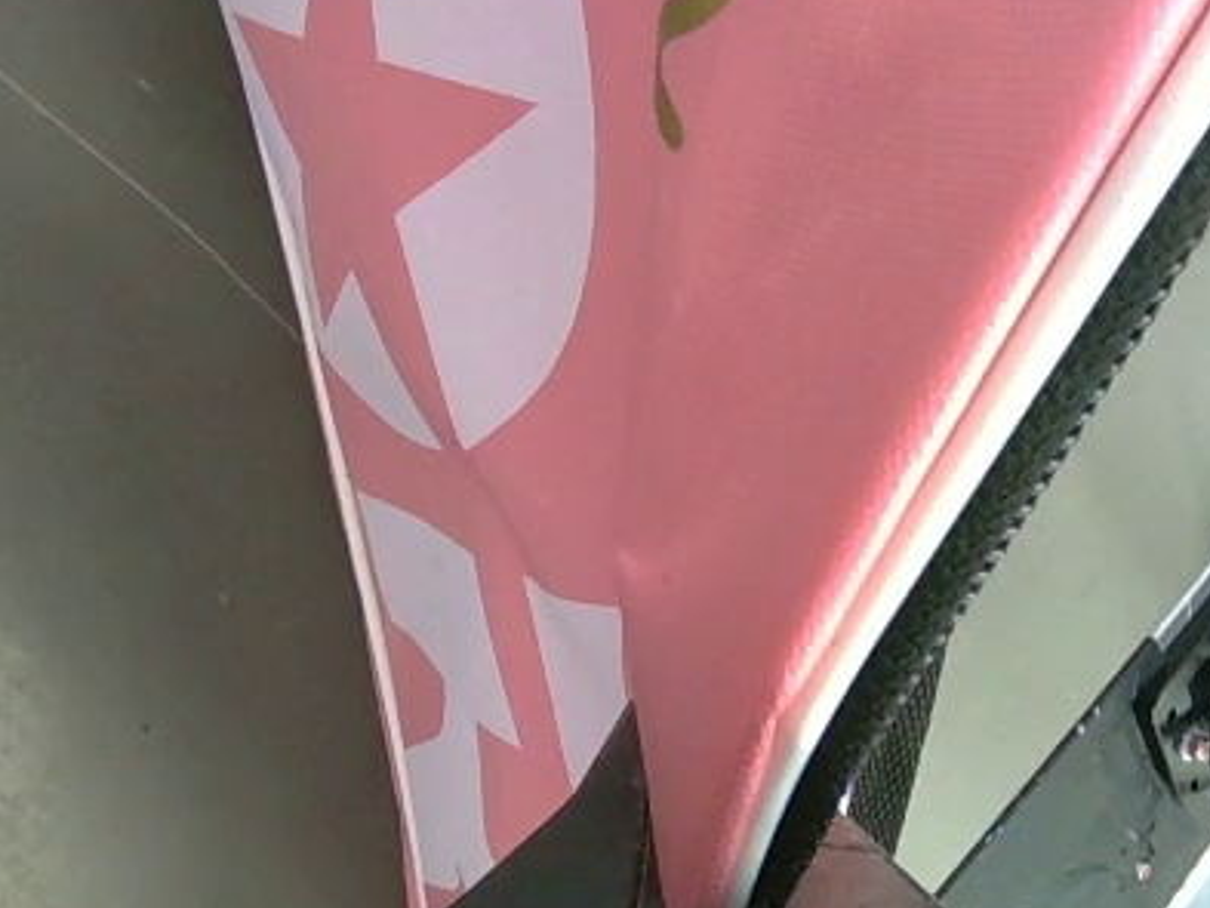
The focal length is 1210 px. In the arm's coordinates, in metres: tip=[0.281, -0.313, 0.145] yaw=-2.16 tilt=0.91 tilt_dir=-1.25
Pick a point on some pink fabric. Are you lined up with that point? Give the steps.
Pink fabric: pixel (718, 435)
Going straight down, the gripper lands at: (422, 611)
Offset right in the picture ~ -0.029 m, ignoring height (the point only appears right of the landing spot because of the viewpoint)
Offset up in the picture ~ 0.040 m
Picture right, in the arm's axes = (cos(yaw), sin(yaw)) = (cos(-2.16), sin(-2.16)) = (-0.556, -0.831)
Picture up, in the arm's axes = (-sin(yaw), cos(yaw)) = (0.831, -0.556)
Move = offset right * picture right + offset up * picture up = -0.029 * (-0.556, -0.831) + 0.040 * (0.831, -0.556) = (0.049, 0.002) m
New position = tip + move = (0.281, -0.313) + (0.049, 0.002) = (0.330, -0.311) m
Length of the move = sqrt(0.049**2 + 0.002**2) = 0.049 m
Lined up (within 0.02 m)? 0.049 >= 0.02, so no
